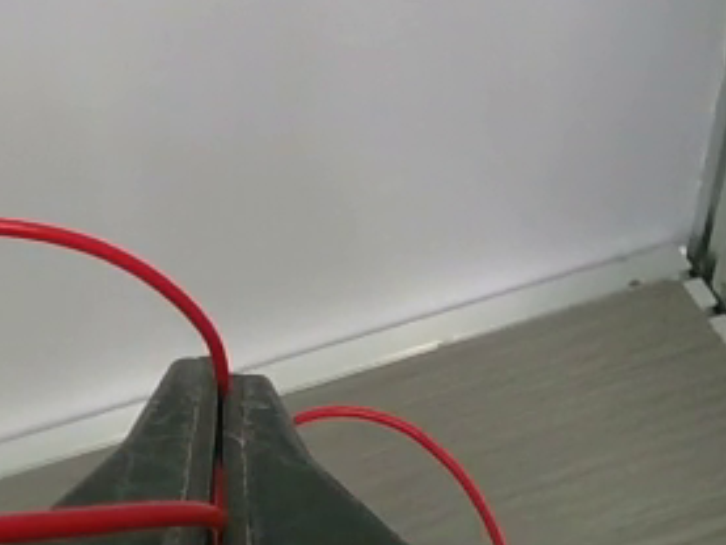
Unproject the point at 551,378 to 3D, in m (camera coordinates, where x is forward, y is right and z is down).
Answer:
(0.581, 0.102, 0.058)

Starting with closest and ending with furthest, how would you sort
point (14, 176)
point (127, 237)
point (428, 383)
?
point (14, 176) < point (127, 237) < point (428, 383)

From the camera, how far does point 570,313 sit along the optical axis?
1.997ft

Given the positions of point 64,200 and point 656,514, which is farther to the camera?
point 656,514

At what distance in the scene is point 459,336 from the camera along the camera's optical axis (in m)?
0.606

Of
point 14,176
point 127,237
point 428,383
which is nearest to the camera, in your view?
point 14,176

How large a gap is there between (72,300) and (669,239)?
35.8 centimetres

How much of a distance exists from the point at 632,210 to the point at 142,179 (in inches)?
11.44

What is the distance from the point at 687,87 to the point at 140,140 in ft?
0.940

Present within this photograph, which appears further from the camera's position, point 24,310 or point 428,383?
point 428,383

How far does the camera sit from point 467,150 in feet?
1.778

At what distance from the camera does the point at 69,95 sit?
0.445 m

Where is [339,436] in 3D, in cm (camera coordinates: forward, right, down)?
(56.8, -1.4, 9.0)

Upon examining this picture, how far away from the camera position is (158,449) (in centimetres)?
10.7

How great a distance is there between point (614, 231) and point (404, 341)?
0.140 m

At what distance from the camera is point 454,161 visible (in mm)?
545

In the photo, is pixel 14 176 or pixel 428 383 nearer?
pixel 14 176

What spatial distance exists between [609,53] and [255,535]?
18.71 inches

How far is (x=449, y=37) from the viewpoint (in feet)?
1.596

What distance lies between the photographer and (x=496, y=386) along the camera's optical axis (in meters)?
0.580

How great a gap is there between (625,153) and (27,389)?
360 millimetres

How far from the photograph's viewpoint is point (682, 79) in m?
0.553

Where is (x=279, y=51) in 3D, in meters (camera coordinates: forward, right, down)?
(0.463, -0.039, -0.100)
